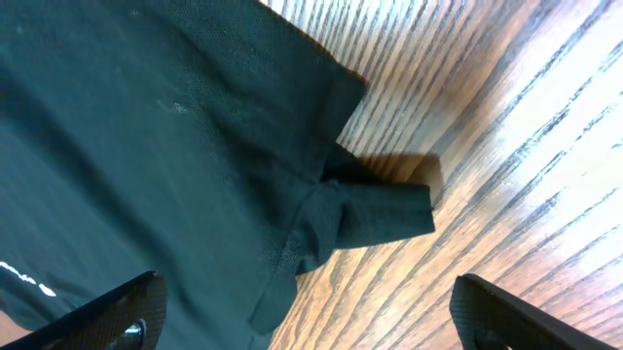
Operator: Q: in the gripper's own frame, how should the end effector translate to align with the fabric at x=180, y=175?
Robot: 67mm to the left, 2mm up.
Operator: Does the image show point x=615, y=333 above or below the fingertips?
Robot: Below.
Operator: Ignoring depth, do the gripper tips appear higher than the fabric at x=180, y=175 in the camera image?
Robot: No.
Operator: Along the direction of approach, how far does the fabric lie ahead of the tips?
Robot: 76mm.
